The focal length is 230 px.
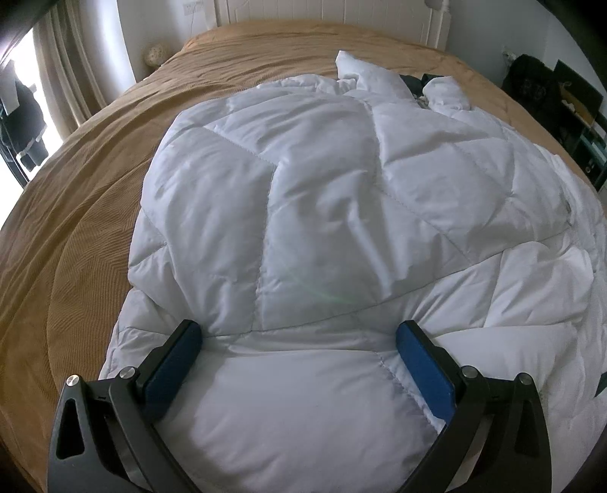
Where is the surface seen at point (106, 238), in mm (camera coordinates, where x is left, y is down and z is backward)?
(149, -13, -132)

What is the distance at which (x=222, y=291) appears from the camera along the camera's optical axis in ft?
0.316

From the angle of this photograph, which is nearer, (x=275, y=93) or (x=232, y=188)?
(x=232, y=188)

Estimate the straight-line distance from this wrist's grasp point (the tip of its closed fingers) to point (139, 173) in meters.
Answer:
0.191

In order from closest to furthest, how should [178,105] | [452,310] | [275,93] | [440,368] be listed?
[440,368], [452,310], [275,93], [178,105]

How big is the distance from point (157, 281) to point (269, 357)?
65 mm

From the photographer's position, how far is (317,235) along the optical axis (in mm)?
96

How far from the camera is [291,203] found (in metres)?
0.100

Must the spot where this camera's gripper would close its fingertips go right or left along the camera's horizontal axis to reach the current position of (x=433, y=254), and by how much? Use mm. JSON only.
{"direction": "right", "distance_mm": 60}

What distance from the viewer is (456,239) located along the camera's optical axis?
0.094m

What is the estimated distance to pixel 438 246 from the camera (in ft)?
0.308

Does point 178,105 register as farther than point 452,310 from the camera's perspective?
Yes

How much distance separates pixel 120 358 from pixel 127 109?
0.404 m

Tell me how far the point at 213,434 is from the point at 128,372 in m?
0.039

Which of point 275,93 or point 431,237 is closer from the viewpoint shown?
point 431,237

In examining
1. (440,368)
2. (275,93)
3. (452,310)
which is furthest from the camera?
(275,93)

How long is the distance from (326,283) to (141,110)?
35.8cm

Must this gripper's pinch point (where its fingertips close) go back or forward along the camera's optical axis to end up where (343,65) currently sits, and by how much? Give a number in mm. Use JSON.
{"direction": "forward", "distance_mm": 100}

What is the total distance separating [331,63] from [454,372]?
0.478 metres

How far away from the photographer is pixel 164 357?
0.234ft

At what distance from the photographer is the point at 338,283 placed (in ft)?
0.307

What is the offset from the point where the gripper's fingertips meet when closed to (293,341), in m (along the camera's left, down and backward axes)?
(0.003, 0.002, 0.036)

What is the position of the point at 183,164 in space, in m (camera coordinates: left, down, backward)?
(0.069, -0.054, -0.117)

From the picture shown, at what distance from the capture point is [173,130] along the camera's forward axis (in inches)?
5.50

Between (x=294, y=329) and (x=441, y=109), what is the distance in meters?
0.299

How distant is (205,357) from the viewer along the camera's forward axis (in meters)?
0.095

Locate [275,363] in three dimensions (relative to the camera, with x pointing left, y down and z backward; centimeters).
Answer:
(1.1, 4.7, -9.2)
